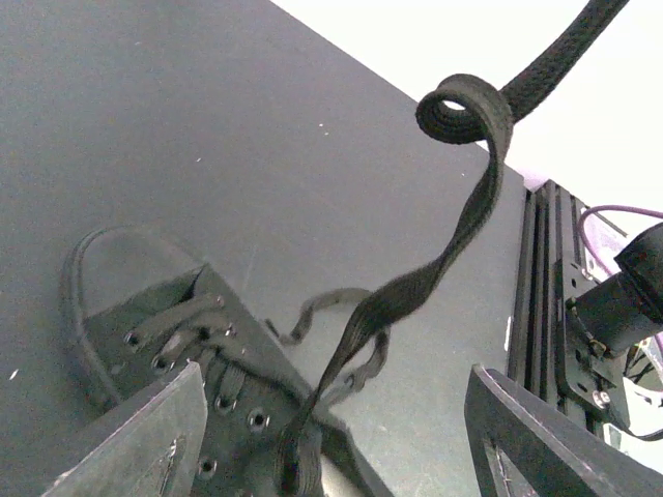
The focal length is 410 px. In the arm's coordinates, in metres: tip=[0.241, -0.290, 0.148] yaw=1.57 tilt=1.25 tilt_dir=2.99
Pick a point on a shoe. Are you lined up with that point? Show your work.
Shoe: at (148, 310)
Where the gripper would land if lowered straight down: (229, 493)
Offset right in the picture ≈ -0.054 m
Offset up in the picture ≈ 0.068 m
Picture right, in the arm's axes = (cos(yaw), sin(yaw)) = (cos(1.57), sin(1.57)) = (0.001, 1.000)
Picture up, in the arm's axes = (-sin(yaw), cos(yaw)) = (-1.000, 0.001)
Move = offset right × picture right + offset up × picture up = -0.054 × (0.001, 1.000) + 0.068 × (-1.000, 0.001) = (-0.068, -0.054) m
New position = tip + move = (0.241, -0.290) + (-0.068, -0.054) = (0.173, -0.344) m
Distance to move = √((-0.068)² + (-0.054)²) = 0.087 m
Lined up (within 0.02 m)? 0.087 ≥ 0.02, so no
